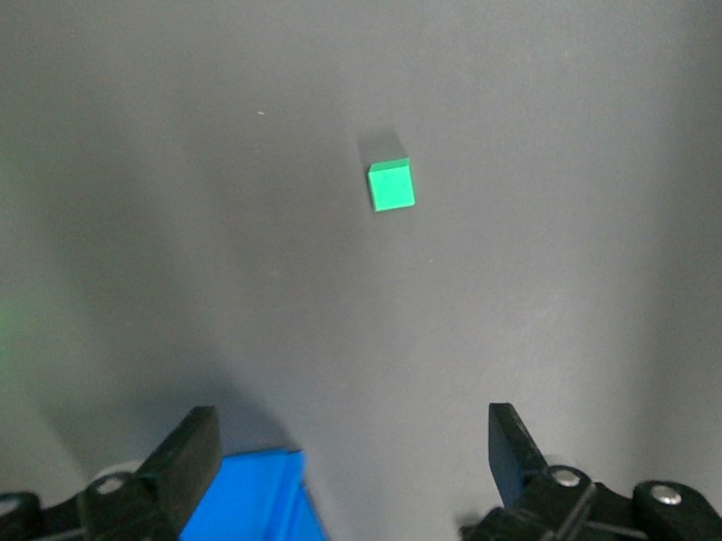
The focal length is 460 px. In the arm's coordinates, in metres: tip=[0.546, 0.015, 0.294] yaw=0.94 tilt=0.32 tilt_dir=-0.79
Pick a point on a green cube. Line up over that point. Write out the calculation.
Green cube: at (389, 177)
Spot straight below the gripper: (387, 210)
Error right in the image ≈ 0.002 m
Error up in the image ≈ 0.029 m
Image right, in the arm's axes = (cos(yaw), sin(yaw)) = (cos(0.94), sin(0.94)) = (0.590, 0.808)
Image up, in the arm's axes = (-sin(yaw), cos(yaw)) = (-0.808, 0.590)
Move = error right · image right + error up · image up = 0.002 · (0.590, 0.808) + 0.029 · (-0.808, 0.590) = (-0.022, 0.019) m
Target = tip + move = (0.546, 0.015) + (-0.022, 0.019) = (0.524, 0.034) m
Distance to move = √((-0.022)² + 0.019²) = 0.029 m
Lined up already (within 0.02 m)? 0.029 ≥ 0.02, so no
